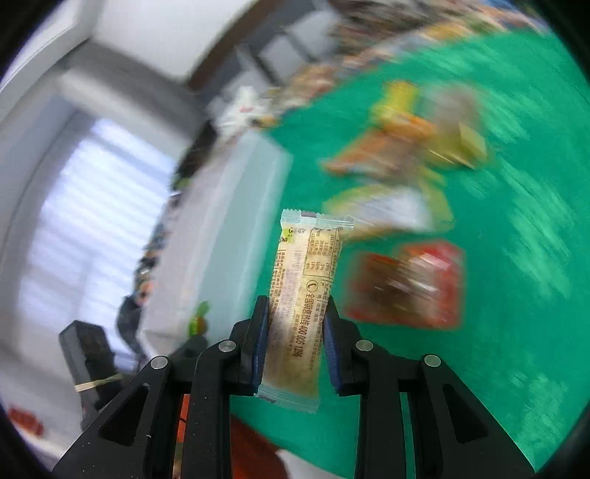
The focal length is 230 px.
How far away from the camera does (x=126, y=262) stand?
1.779m

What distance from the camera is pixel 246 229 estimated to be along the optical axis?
1.309 feet

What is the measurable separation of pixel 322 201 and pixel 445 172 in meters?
0.183

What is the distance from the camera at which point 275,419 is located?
0.226 metres

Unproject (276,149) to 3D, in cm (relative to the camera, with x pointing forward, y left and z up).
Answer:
(48.0, 3.6, 21.3)

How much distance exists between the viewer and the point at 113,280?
1.719m

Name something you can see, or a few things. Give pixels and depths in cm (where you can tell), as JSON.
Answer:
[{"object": "table", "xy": [516, 184]}, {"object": "beige wrapped snack bar", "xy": [301, 295], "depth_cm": 10.6}, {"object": "red packet", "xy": [406, 284], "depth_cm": 19.0}]

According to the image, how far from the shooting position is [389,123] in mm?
271

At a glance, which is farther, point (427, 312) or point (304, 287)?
point (427, 312)

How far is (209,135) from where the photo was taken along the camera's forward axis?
1622 millimetres

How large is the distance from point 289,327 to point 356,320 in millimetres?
140

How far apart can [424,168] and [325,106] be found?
0.357 m

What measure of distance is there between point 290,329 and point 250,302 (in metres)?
0.268

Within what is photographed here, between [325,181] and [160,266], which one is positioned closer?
[325,181]

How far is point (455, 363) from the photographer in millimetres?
133

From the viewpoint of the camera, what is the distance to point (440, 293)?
6.43 inches

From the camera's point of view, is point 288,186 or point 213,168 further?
point 213,168

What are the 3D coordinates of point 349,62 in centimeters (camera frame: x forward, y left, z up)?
(66.8, -22.8, 72.6)
